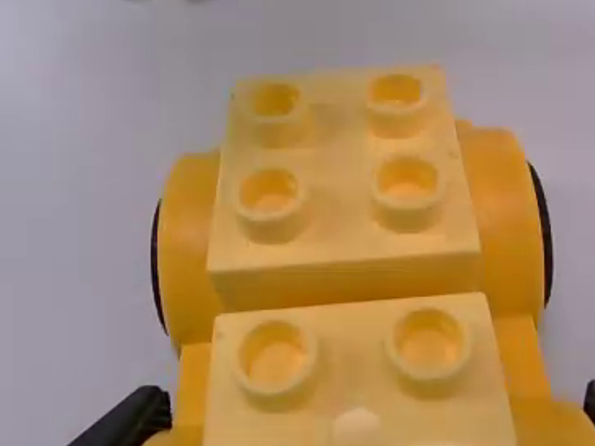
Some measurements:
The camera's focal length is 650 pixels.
Q: whats the distance gripper tips -> the yellow car at x=359, y=427
A: 33 mm
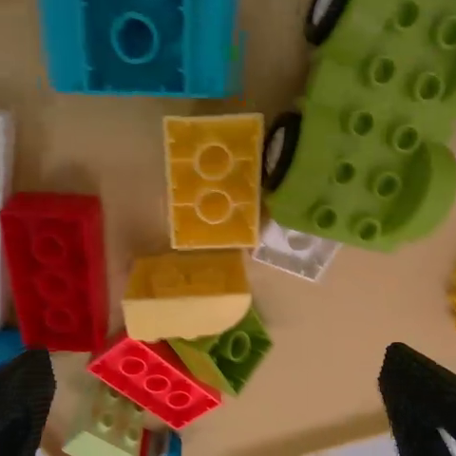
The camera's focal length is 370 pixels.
Q: whats the distance gripper tips -> the sloped yellow block at x=188, y=297
A: 50 mm
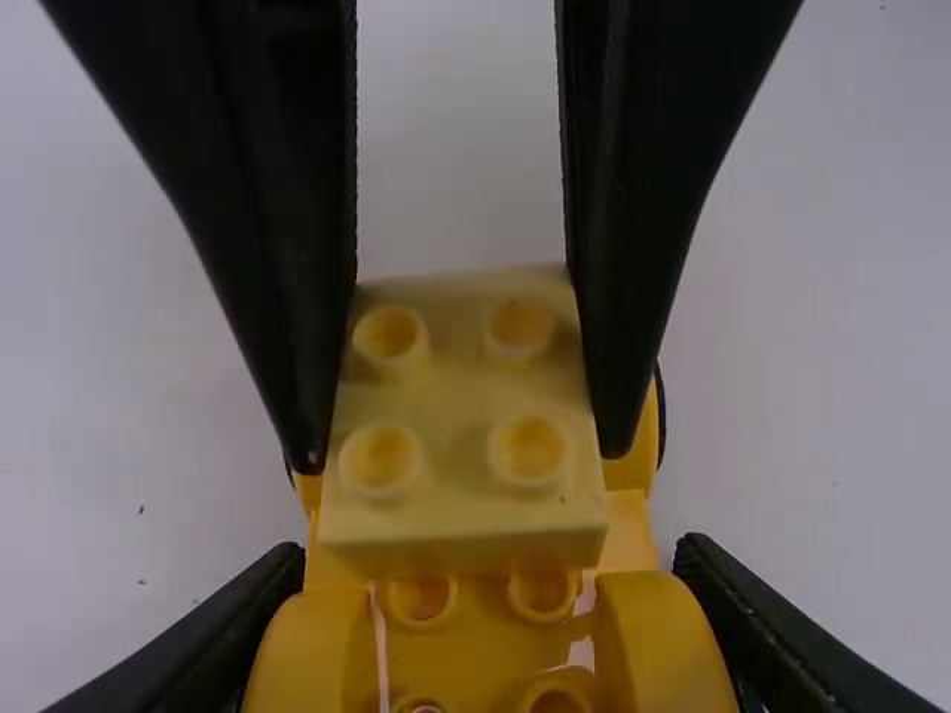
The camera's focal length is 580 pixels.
Q: whats the distance gripper tips -> the pale yellow block at x=453, y=441
A: 36 mm
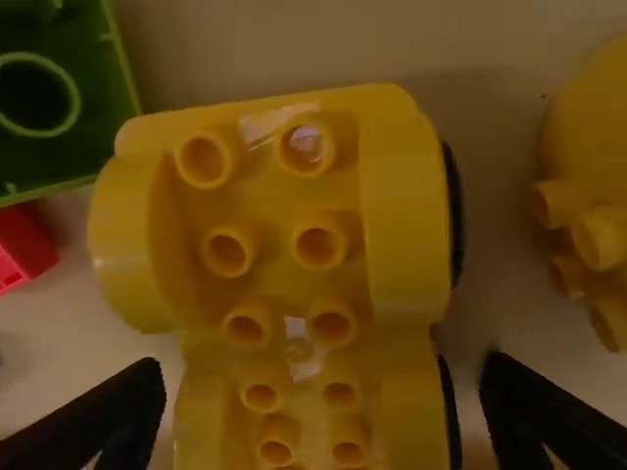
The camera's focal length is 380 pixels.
Q: whats the distance gripper tips -> the green block at x=73, y=147
A: 74 mm
